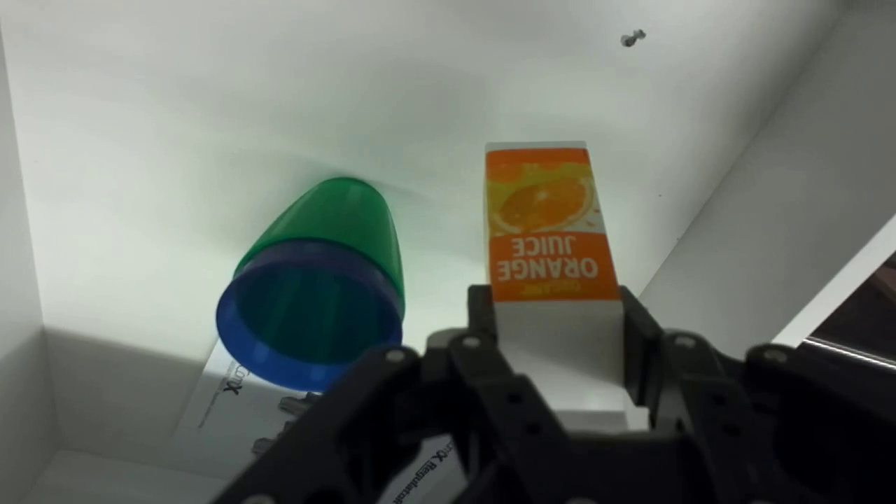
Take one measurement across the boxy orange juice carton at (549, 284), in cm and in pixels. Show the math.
Real size: about 3.9 cm
Endpoints: (492, 293), (614, 275)
Apparent size = sqrt((614 - 492)^2 + (293 - 275)^2) = 123 px
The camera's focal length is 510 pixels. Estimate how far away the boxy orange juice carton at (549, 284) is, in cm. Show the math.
Distance = focal length * real size / apparent size = 510 * 3.9 / 123 = 16.2 cm
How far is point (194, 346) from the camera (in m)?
0.355
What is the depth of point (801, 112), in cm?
23.4
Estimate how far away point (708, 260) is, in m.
0.267
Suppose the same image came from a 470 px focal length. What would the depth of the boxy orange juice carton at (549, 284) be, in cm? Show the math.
Distance = focal length * real size / apparent size = 470 * 3.9 / 123 = 14.9 cm
